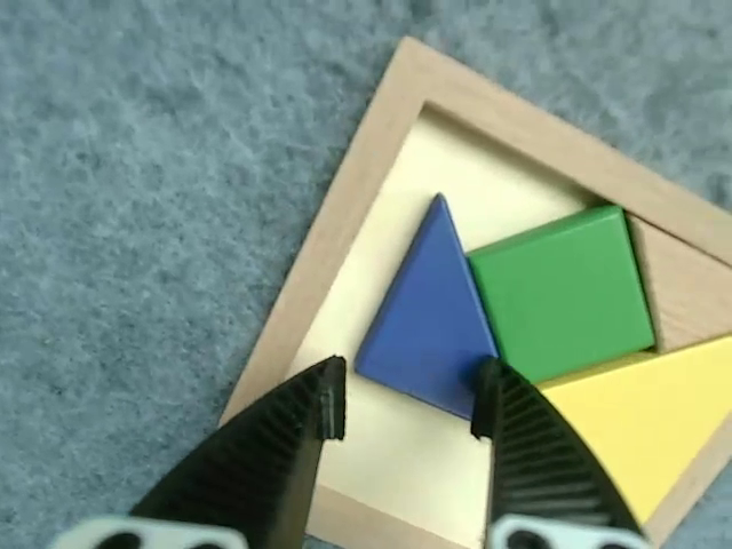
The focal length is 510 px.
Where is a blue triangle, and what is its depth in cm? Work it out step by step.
Position in the image: (428, 318)
Opposite edges: (393, 282), (488, 324)
Size in pixels = √((488 − 393)² + (324 − 282)²) = 104 px
Real size ≈ 2.4 cm
Depth = focal length × real size / size in pixels = 510 × 2.4 / 104 = 11.8 cm
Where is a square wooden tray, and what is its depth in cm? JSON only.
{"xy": [333, 237], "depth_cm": 11.6}
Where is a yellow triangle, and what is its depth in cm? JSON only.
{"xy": [622, 419], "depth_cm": 12.6}
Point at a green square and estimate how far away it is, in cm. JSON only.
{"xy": [561, 293], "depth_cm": 11.6}
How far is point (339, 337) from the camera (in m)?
0.129
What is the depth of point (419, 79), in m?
0.106
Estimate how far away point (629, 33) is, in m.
0.112
